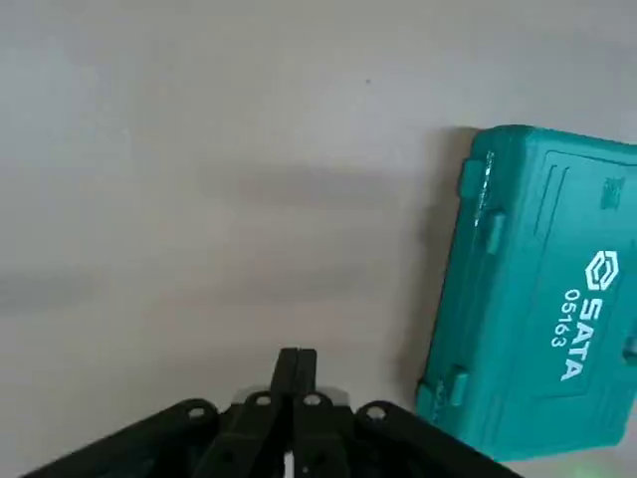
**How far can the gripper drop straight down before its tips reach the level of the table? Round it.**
0.19 m.

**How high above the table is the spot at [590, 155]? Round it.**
0.08 m.

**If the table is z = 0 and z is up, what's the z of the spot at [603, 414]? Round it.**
0.08 m.

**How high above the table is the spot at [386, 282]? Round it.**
0.00 m.

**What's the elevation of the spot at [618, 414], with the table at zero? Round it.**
0.08 m.

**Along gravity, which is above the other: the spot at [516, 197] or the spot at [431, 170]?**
The spot at [516, 197].

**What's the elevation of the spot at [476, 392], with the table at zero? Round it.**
0.07 m.

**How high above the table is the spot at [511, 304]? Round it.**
0.07 m.

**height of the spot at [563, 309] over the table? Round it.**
0.08 m.

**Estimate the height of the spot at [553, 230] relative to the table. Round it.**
0.08 m.

